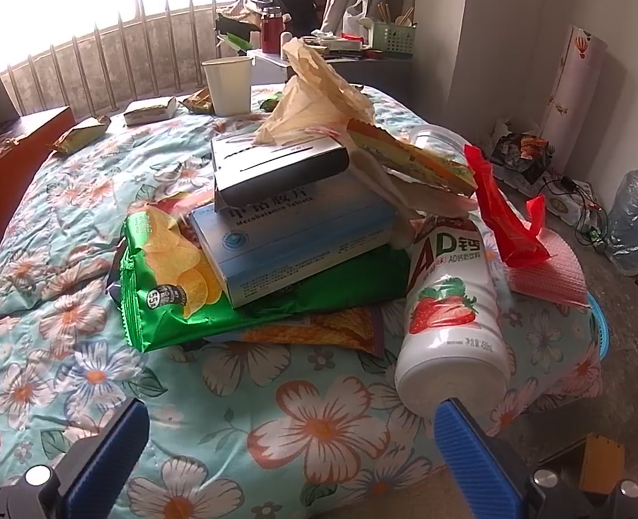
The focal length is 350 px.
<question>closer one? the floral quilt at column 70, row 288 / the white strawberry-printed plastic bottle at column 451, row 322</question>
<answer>the white strawberry-printed plastic bottle</answer>
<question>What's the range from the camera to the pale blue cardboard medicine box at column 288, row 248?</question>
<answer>around 223 millimetres</answer>
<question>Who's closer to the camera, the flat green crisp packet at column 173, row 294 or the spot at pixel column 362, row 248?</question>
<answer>the flat green crisp packet at column 173, row 294</answer>
